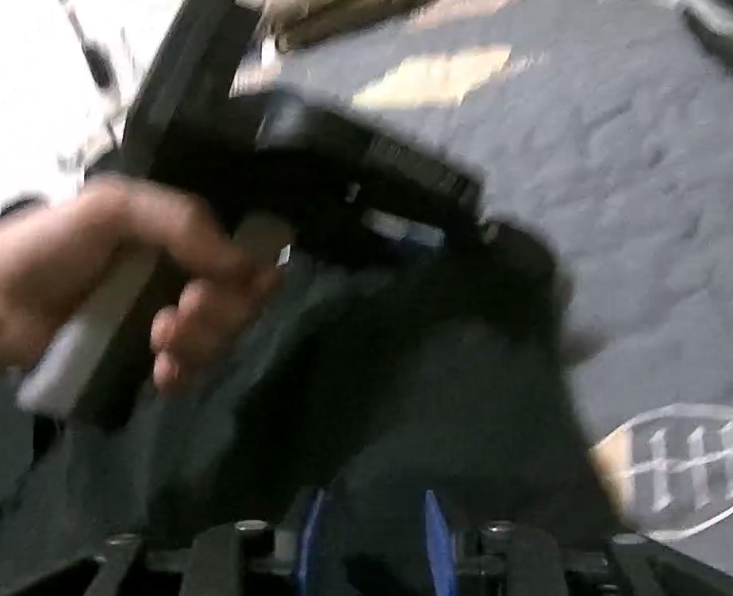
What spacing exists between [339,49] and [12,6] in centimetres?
160.9

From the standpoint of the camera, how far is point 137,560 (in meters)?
0.079

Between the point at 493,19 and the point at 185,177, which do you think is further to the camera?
the point at 493,19

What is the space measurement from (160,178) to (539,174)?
27.7 cm

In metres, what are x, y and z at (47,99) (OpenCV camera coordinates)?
(-1.279, -0.834, 2.058)

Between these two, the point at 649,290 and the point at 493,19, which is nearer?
the point at 649,290

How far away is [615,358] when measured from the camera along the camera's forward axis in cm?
24.5

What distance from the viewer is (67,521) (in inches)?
11.34

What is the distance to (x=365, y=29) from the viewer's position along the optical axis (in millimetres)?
1276

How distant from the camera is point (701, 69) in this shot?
459mm

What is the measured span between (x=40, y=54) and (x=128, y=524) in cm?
231.7

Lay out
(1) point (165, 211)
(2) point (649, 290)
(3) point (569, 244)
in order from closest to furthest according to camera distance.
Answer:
(1) point (165, 211), (2) point (649, 290), (3) point (569, 244)

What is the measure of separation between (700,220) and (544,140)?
182 millimetres

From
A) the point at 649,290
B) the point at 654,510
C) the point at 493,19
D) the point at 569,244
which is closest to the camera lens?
the point at 654,510

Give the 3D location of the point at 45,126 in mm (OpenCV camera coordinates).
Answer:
(-1324, -743, 2136)

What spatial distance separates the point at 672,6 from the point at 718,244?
61.4 cm

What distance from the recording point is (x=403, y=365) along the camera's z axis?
26.9 centimetres

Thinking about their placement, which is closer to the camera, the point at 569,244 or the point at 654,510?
the point at 654,510

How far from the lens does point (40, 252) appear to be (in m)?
0.205

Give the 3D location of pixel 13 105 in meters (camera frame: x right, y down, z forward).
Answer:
(-1.482, -0.855, 2.097)

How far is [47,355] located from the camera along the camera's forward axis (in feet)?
0.687

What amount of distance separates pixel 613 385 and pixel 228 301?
160mm

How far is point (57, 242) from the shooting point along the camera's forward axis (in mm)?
205
